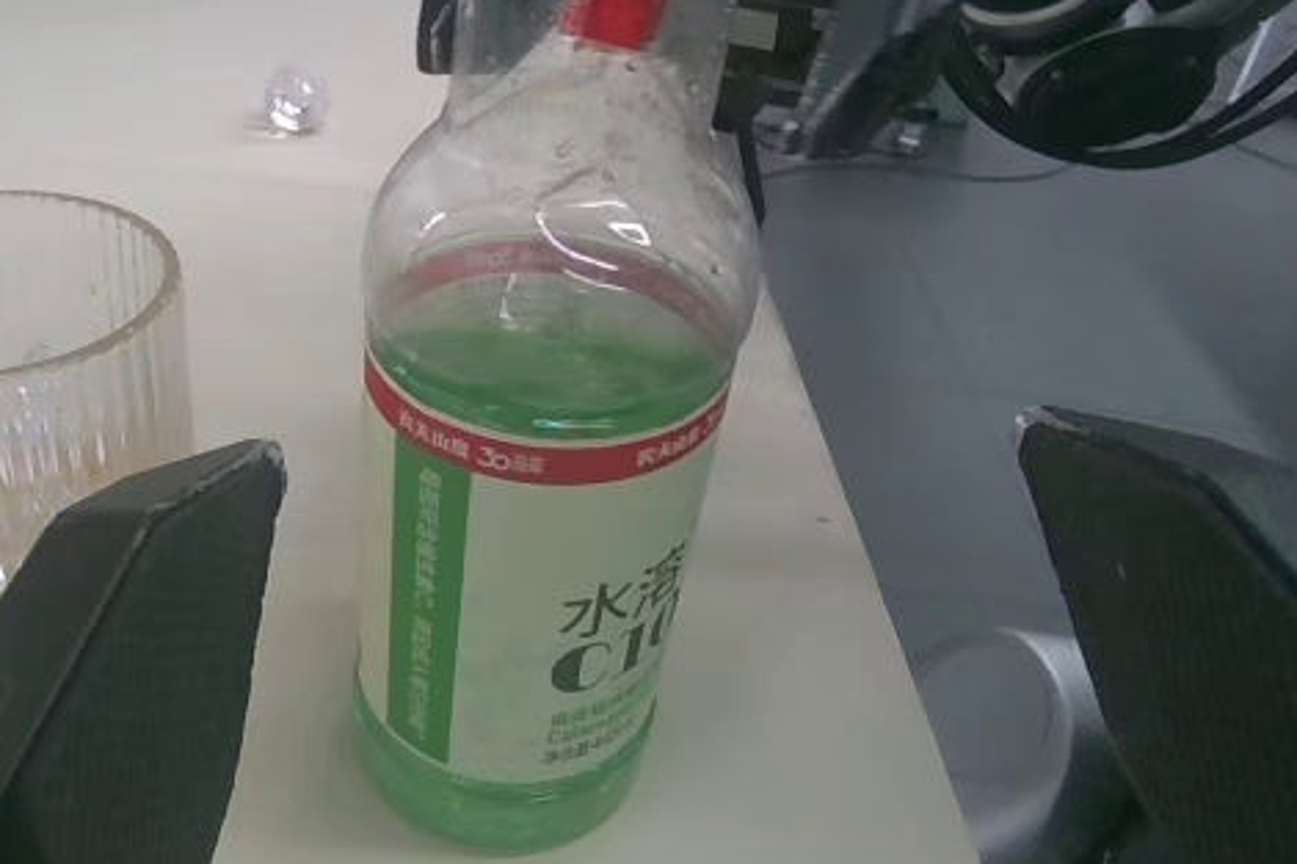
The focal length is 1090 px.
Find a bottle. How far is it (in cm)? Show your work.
Position in the image: (561, 263)
Edges: (365, 255), (758, 282)
Span in the image = sqrt((758 - 365)**2 + (282 - 255)**2) = 394 px
Actual span ~ 6.0 cm
Distance = focal length * actual span / span in the image = 1090 * 6.0 / 394 = 16.6 cm
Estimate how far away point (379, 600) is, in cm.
18.8
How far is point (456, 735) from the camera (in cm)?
19.1
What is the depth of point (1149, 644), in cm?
7.9
